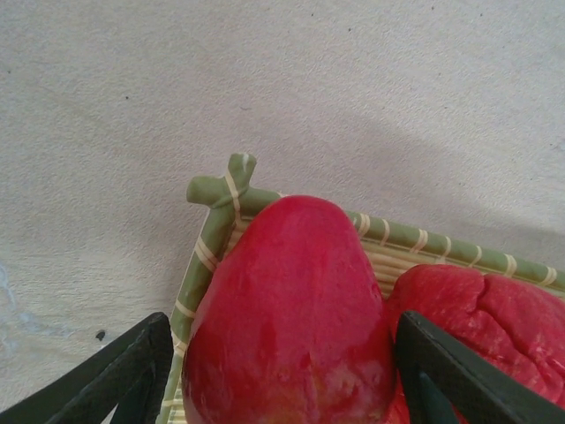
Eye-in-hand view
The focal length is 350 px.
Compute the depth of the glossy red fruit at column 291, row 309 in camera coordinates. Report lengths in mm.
71 mm
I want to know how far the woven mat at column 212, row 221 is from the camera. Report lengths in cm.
10.6 cm
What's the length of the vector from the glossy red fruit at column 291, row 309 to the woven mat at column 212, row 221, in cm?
4.5 cm
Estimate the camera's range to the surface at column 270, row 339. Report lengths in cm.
6.8 cm
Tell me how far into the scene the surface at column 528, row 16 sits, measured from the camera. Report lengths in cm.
18.0 cm
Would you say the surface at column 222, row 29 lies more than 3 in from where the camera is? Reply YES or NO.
YES
